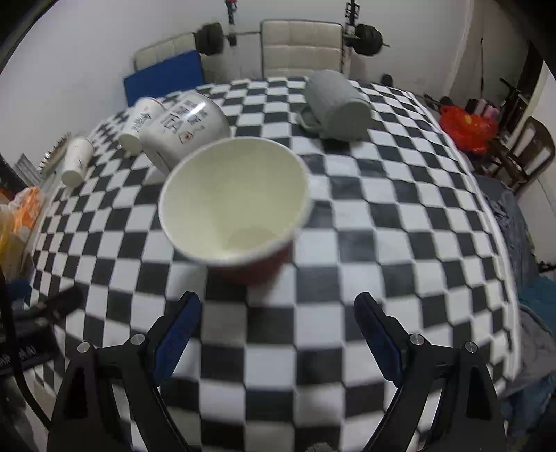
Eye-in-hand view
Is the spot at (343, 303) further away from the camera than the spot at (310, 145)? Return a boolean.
False
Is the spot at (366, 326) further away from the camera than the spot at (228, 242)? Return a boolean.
False
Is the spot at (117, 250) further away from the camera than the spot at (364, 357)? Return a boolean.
True
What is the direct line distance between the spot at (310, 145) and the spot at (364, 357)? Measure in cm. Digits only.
25.0
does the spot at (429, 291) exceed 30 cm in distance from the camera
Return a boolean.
False
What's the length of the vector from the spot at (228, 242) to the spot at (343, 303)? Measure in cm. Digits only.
11.6
